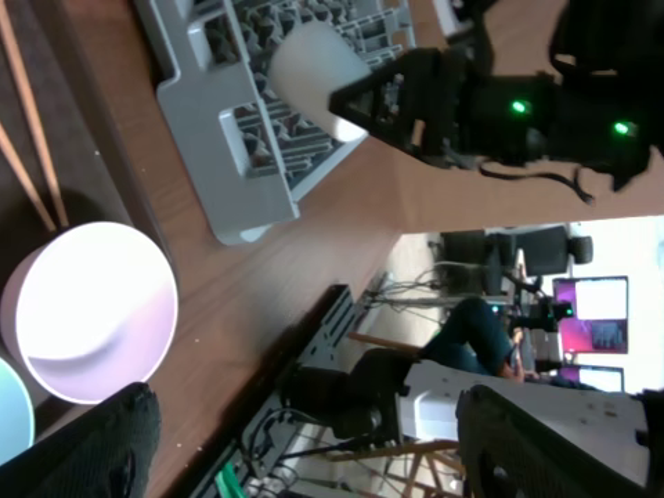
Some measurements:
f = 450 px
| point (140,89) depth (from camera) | 38.0 centimeters |
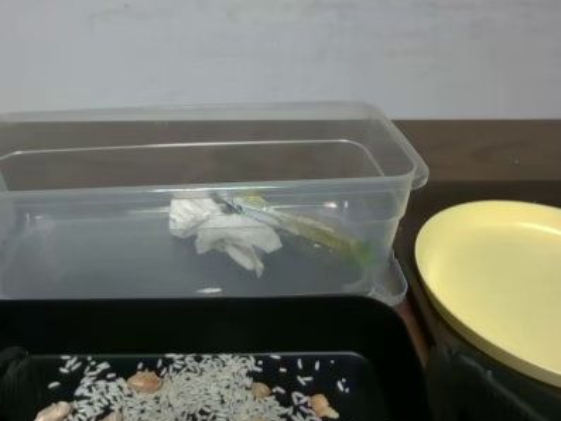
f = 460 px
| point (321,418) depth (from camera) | 25.4 centimeters |
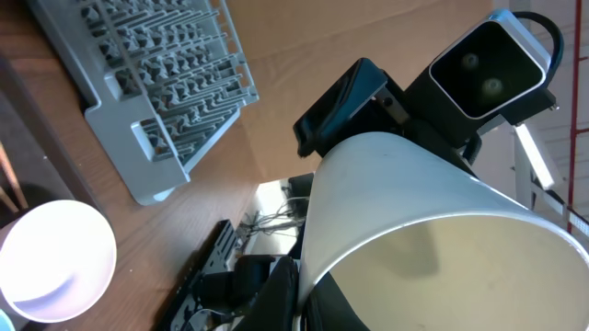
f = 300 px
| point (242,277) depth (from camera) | 50.0 centimeters |
